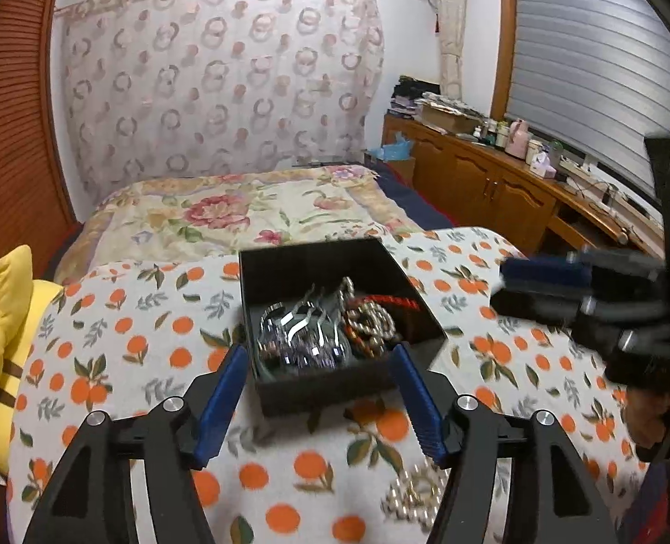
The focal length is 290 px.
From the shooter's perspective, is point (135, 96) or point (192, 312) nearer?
point (192, 312)

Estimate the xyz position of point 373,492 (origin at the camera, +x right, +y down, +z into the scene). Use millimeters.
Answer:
(27, 142, 143)

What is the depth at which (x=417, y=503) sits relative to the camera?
0.134 m

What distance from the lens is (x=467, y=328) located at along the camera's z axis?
0.869 ft

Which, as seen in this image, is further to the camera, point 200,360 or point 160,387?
point 200,360

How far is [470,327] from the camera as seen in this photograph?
26.7 cm

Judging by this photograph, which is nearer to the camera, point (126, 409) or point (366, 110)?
point (126, 409)

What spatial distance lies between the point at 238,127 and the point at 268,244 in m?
1.360

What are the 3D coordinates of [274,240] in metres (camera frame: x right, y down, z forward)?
(-0.183, -0.097, 0.855)

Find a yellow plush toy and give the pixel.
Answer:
[2,331]

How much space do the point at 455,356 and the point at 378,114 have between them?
89.45 inches

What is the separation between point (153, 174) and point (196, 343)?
1972mm

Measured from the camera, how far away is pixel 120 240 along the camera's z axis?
2.412ft

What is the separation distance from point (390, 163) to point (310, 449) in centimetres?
189.1

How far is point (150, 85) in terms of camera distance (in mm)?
1252

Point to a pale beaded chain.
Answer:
(414, 492)

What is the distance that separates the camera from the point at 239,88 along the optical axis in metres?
1.547

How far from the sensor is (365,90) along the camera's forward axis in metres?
1.832

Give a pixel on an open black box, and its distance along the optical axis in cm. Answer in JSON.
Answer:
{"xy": [321, 391], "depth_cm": 16.9}

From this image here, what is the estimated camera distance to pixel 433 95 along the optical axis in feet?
5.043
